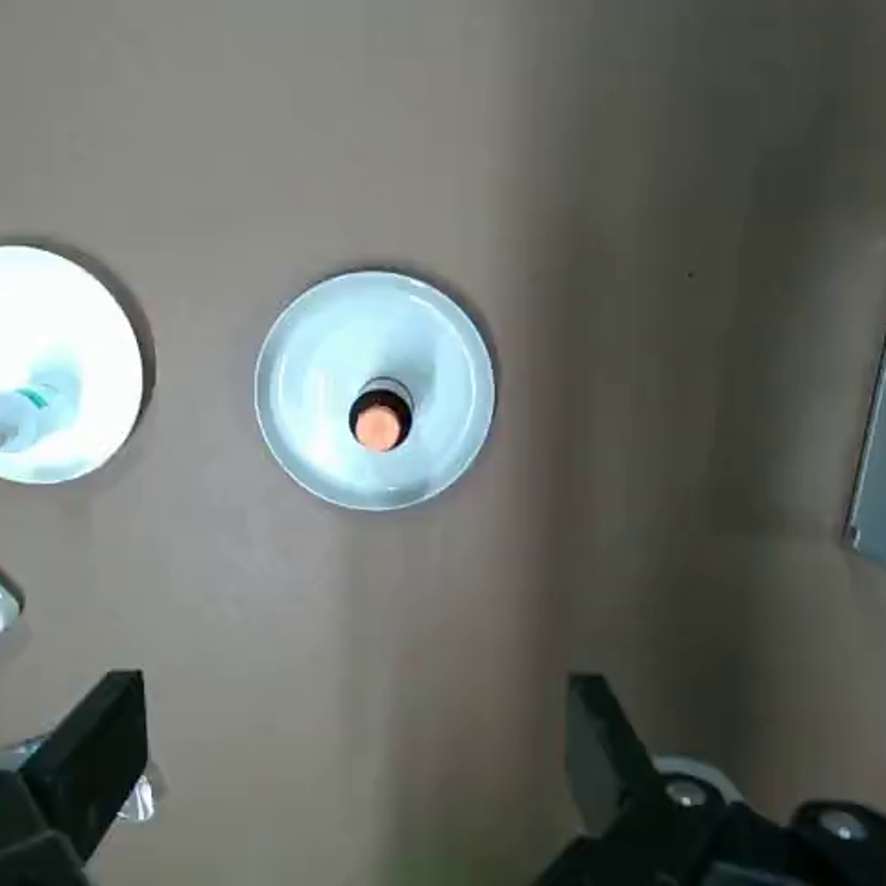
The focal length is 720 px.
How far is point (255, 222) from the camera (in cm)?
53.9
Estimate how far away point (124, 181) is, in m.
0.54
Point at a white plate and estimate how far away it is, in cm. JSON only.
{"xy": [82, 325], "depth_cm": 54.9}
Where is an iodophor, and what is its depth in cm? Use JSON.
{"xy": [381, 419], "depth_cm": 47.0}
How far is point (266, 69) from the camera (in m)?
0.51
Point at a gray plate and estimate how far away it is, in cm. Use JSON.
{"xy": [440, 351], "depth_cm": 55.3}
